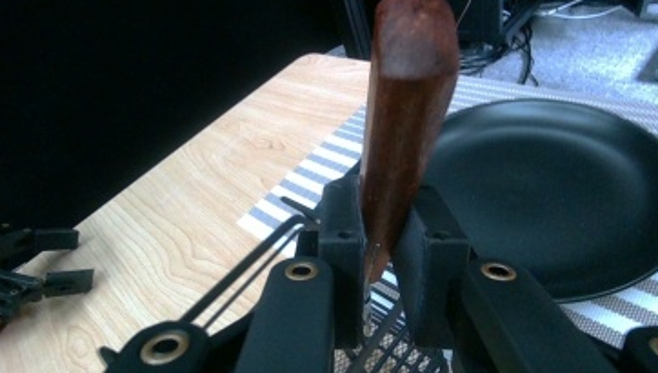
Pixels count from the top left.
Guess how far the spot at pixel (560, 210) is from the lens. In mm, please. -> 291
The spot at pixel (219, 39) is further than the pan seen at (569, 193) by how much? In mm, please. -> 848
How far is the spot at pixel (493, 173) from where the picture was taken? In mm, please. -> 334
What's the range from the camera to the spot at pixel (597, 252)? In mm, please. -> 257
